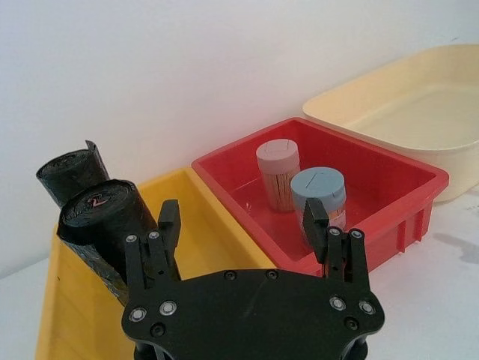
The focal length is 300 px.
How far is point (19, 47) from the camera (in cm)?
32.8
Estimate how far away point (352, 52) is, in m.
0.555
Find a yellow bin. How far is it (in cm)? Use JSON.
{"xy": [161, 181], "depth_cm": 40.5}
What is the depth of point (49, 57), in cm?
34.4
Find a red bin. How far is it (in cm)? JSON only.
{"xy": [374, 147], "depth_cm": 34.5}
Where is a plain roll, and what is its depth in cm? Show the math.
Position in the image: (69, 171)
Opposite edges: (47, 189), (99, 156)
Apparent size = √((99 - 47)² + (189 - 156)²) = 62 px
Actual size ≈ 4.9 cm
Distance = focal length · actual size / apparent size = 300 · 4.9 / 62 = 23.7 cm
